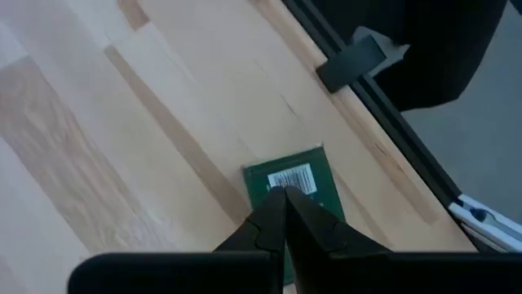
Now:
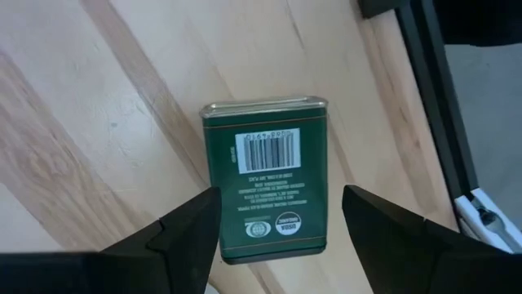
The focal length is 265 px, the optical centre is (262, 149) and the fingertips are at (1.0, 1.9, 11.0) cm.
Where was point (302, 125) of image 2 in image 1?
[310, 161]
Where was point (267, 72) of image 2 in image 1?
[277, 138]
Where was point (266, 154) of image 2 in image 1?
[291, 186]
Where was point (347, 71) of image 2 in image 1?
[331, 127]
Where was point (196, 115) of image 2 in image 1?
[234, 174]
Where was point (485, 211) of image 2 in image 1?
[475, 209]
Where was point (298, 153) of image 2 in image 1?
[312, 181]
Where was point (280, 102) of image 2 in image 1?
[291, 153]
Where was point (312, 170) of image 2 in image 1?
[326, 191]
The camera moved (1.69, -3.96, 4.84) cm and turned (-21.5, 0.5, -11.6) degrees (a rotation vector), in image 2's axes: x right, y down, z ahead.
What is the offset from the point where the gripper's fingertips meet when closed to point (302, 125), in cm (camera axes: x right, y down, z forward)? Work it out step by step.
Same point in image 1: (310, 161)
Lens distortion: small
With the camera's turn undone = (310, 161) rotated by (21.5, -0.5, 11.6) degrees = (317, 69)
Disparity in y = 69 − 125 = -56 px
Pixels from centre = 69 − 149 = -80 px
Depth = (focal length × move down − pixels from centre × move ahead) ÷ disparity = (265 × (-3.96) − (-80) × 4.84) ÷ (-56) = (-1049.4 − (-387.2)) ÷ (-56) = -662.2 ÷ (-56) = 11.8 cm
Right of the camera = (x − centre x) × depth ÷ focal length = (302 − 262) × 11.8 ÷ 265 = 1.8 cm
Down from the camera = (y − centre y) × depth ÷ focal length = (125 − 149) × 11.8 ÷ 265 = -1.1 cm
Offset = (right, down, depth) − fingertips = (1.8, -1.1, 11.8) − (1.0, 1.9, 11.0) = (0.8, -3.0, 0.8) cm
Between the fingers? no
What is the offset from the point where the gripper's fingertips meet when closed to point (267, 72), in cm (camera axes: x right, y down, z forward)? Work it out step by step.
Same point in image 1: (277, 138)
Lens distortion: small
With the camera's turn undone = (277, 138) rotated by (21.5, -0.5, 11.6) degrees = (289, 36)
Disparity in y = 36 − 72 = -36 px
Pixels from centre = 36 − 149 = -113 px
Depth = (focal length × move down − pixels from centre × move ahead) ÷ disparity = (265 × (-3.96) − (-113) × 4.84) ÷ (-36) = (-1049.4 − (-546.92)) ÷ (-36) = -502.48 ÷ (-36) = 14.0 cm
Right of the camera = (x − centre x) × depth ÷ focal length = (267 − 262) × 14.0 ÷ 265 = 0.3 cm
Down from the camera = (y − centre y) × depth ÷ focal length = (72 − 149) × 14.0 ÷ 265 = -4.1 cm
Offset = (right, down, depth) − fingertips = (0.3, -4.1, 14.0) − (1.0, 1.9, 11.0) = (-0.7, -6.0, 3.0) cm
Between the fingers? no
